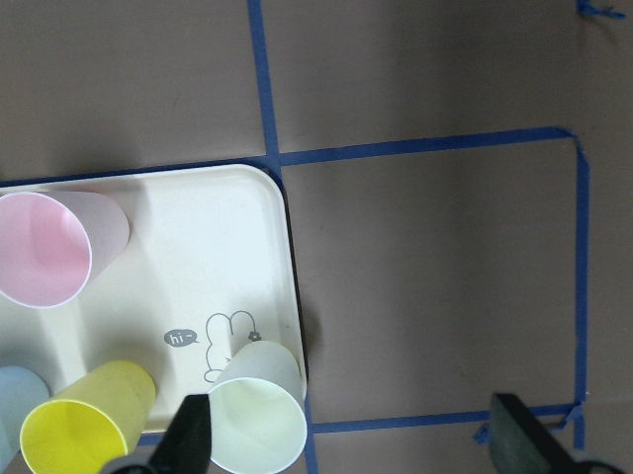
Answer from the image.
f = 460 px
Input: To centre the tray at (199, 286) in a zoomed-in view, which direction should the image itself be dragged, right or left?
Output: right
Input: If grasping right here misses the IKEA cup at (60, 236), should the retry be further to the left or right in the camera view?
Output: left
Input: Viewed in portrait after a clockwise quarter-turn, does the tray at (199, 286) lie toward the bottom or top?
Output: top
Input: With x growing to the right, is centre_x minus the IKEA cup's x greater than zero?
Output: yes
